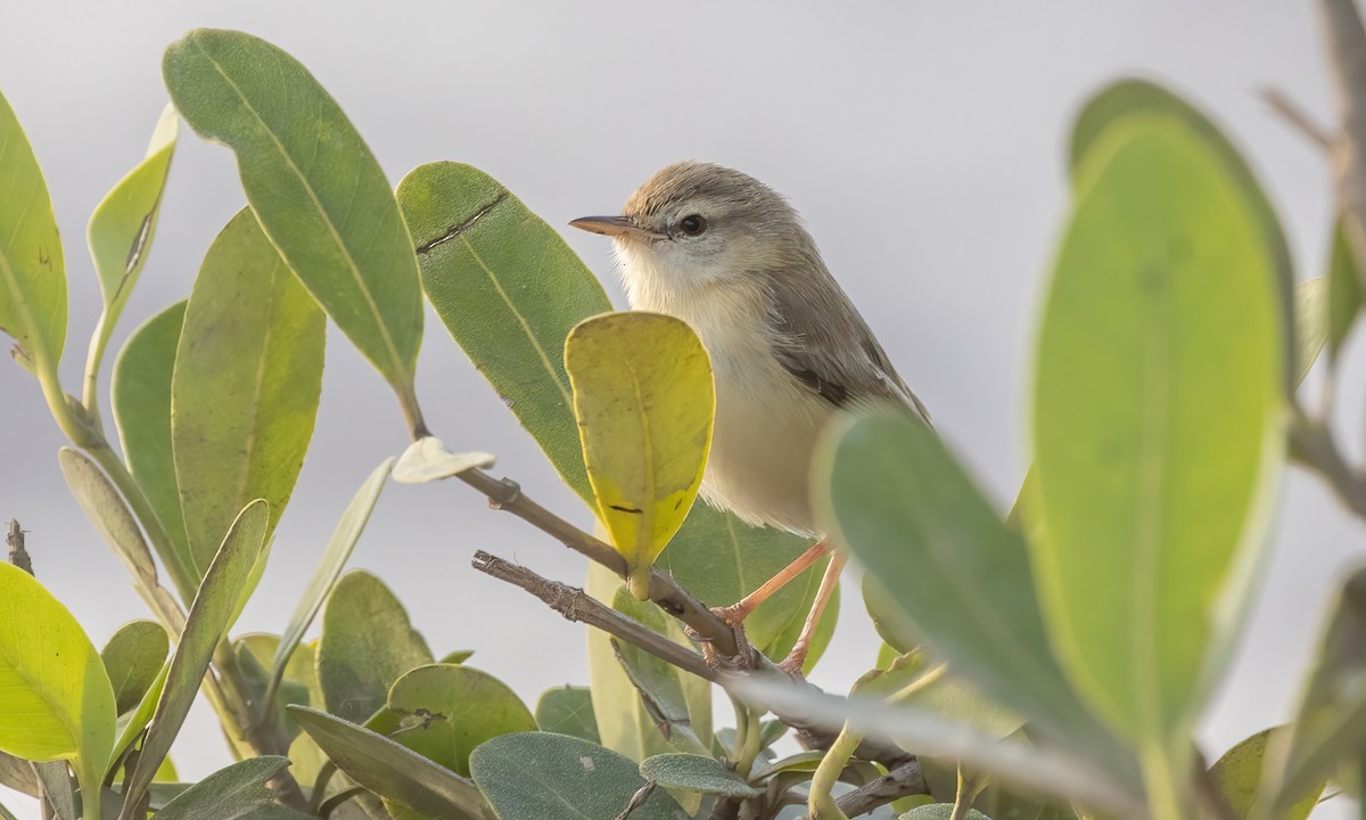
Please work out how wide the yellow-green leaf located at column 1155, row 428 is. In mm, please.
24mm
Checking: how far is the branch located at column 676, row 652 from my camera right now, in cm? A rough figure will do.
33cm
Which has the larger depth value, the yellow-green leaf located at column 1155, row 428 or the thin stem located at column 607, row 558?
The thin stem
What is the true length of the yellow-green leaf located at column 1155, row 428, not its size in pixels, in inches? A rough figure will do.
3in
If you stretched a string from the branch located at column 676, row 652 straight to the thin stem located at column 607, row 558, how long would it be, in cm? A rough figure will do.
3cm
